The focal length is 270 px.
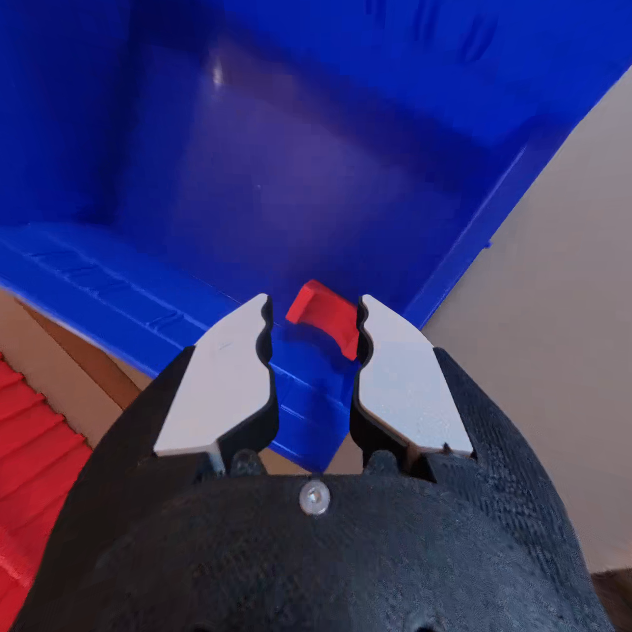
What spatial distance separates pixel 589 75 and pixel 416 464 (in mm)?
153

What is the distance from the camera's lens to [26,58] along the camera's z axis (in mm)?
164

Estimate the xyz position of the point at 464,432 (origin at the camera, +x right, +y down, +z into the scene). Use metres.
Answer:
(0.037, 0.029, 0.066)

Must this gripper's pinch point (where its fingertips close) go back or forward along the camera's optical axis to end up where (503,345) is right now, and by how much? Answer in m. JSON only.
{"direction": "forward", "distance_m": 0.057}

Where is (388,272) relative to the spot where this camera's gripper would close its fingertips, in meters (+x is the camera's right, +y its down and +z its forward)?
(0.056, -0.024, 0.057)

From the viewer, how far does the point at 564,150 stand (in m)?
0.159

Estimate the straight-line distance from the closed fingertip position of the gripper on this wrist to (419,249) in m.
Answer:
0.097

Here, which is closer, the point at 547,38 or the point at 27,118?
the point at 547,38

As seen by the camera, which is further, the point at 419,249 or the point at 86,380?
the point at 86,380

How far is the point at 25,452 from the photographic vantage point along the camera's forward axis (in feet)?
0.884

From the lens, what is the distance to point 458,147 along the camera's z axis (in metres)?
0.168

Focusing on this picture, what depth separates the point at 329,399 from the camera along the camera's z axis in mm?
188

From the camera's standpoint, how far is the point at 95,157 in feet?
0.723

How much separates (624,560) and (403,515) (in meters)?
0.364

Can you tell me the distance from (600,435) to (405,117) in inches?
10.87

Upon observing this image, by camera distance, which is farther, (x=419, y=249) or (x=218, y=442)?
(x=419, y=249)

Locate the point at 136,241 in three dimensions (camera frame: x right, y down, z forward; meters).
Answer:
(-0.163, -0.068, 0.241)

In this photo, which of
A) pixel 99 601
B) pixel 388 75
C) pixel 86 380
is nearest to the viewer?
pixel 99 601

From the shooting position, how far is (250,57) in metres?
0.179

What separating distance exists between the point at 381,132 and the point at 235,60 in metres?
0.113

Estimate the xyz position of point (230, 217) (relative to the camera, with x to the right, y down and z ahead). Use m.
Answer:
(-0.070, -0.080, 0.216)

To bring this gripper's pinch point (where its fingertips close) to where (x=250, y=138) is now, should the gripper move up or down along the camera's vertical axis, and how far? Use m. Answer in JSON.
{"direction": "up", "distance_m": 0.122}

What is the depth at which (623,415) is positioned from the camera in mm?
197

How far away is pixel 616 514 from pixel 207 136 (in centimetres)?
45.1

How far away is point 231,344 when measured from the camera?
0.308 ft

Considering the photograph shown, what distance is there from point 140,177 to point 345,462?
0.324 meters

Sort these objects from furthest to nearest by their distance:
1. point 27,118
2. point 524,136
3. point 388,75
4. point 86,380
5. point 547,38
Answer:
point 86,380, point 27,118, point 388,75, point 524,136, point 547,38
